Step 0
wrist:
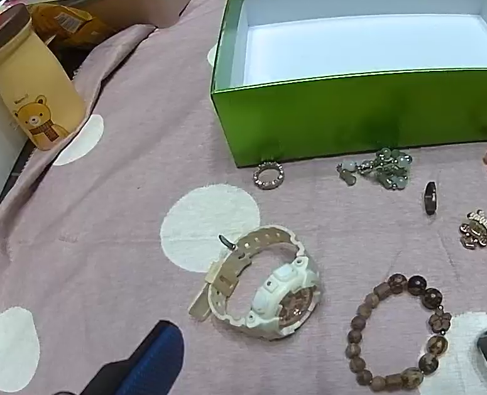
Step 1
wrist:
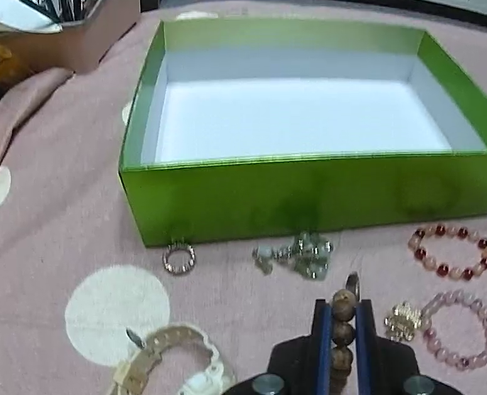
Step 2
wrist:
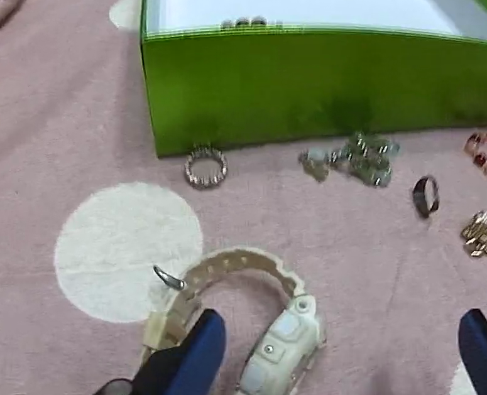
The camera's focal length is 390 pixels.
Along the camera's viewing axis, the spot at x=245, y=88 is 16.8 centimeters out.
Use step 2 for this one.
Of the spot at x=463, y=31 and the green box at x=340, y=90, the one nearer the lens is the green box at x=340, y=90.
